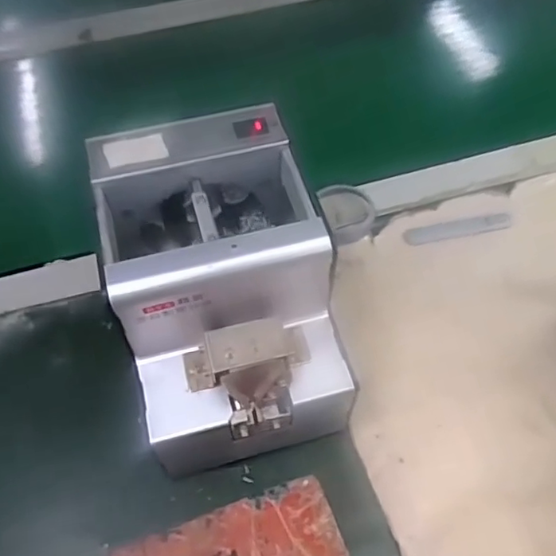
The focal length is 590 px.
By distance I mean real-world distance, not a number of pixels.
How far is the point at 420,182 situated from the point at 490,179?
62mm

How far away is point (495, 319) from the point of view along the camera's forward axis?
45.2cm

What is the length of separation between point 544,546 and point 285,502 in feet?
0.54

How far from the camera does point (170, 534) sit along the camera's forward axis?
0.34m

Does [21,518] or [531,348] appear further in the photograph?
[531,348]

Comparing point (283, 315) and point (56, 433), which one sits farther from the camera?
point (56, 433)

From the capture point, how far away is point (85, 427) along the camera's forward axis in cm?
41.0

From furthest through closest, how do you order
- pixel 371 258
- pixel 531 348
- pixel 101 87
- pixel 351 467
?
pixel 101 87, pixel 371 258, pixel 531 348, pixel 351 467

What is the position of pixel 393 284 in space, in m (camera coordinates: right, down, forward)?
(0.093, 0.005, 0.469)

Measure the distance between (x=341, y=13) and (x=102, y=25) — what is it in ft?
0.89

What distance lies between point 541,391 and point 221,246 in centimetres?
26.1

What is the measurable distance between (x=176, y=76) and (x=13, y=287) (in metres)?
0.41

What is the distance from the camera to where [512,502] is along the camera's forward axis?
0.37 metres

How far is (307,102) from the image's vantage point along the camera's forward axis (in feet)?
2.21

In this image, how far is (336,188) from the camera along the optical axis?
0.52 metres

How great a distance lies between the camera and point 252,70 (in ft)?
2.14

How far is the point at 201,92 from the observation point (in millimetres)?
645

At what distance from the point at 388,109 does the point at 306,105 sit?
0.10 metres

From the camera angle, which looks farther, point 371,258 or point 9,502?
point 371,258

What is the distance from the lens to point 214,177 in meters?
0.37

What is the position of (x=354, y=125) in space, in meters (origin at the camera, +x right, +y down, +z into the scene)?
(0.090, -0.178, 0.682)

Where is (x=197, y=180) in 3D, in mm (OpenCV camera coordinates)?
(-49, -60, 361)

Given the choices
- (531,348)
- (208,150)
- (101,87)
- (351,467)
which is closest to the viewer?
(208,150)
